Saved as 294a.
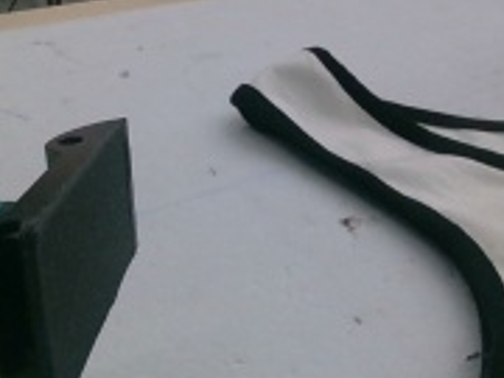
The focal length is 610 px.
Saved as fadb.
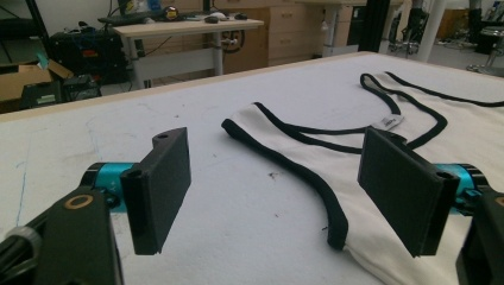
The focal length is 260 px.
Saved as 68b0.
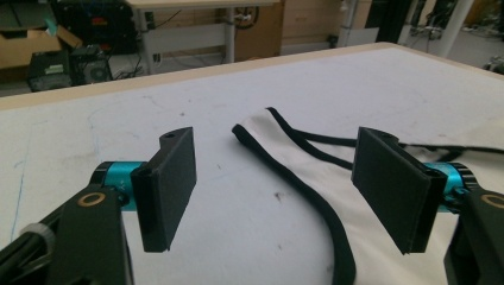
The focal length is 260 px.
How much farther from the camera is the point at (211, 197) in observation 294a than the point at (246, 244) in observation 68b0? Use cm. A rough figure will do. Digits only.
6
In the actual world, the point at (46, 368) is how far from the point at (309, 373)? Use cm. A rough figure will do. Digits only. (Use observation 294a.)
10
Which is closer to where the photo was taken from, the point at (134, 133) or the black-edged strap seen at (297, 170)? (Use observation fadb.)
black-edged strap seen at (297, 170)
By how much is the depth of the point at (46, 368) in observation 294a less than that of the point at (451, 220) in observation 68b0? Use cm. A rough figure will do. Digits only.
11
